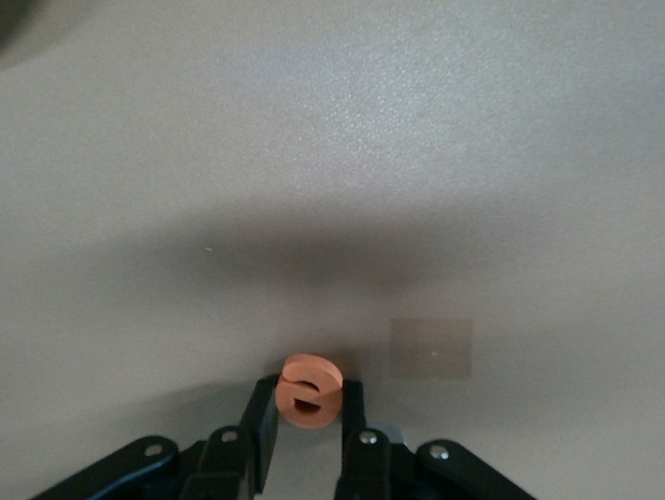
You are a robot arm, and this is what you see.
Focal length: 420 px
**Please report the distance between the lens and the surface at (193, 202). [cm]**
about 14.9 centimeters

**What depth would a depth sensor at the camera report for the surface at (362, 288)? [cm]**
about 15.0 centimeters

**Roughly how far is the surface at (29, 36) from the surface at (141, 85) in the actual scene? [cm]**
about 4.2 centimeters

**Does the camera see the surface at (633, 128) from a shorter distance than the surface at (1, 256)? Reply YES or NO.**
YES

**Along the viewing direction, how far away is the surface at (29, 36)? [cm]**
about 14.4 centimeters

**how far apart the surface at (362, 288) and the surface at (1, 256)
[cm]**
about 13.7 centimeters

